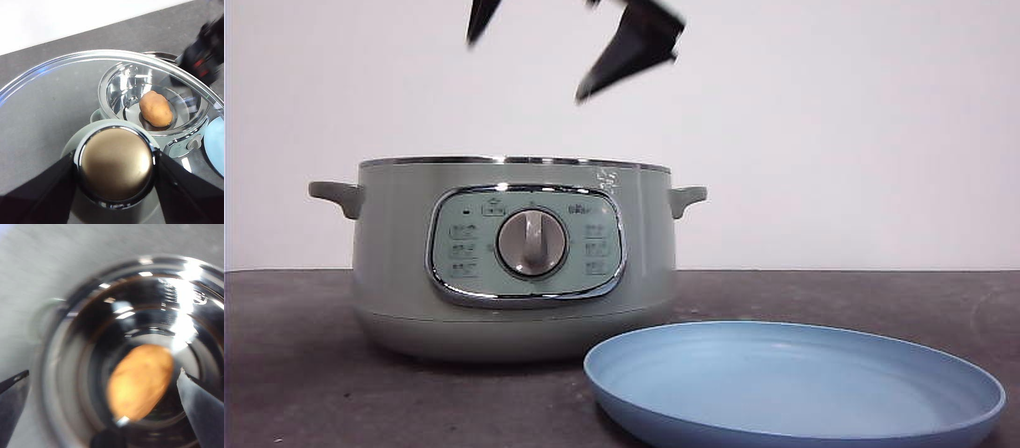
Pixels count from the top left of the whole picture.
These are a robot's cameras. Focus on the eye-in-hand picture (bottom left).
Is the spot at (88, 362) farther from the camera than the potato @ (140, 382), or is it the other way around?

spot at (88, 362)

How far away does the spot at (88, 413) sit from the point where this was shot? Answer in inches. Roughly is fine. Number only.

10

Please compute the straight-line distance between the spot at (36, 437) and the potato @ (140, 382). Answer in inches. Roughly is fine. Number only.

8

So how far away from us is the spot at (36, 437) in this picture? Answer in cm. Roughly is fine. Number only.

33

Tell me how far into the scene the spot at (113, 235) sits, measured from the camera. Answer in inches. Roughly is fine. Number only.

17

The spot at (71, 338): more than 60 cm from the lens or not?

no

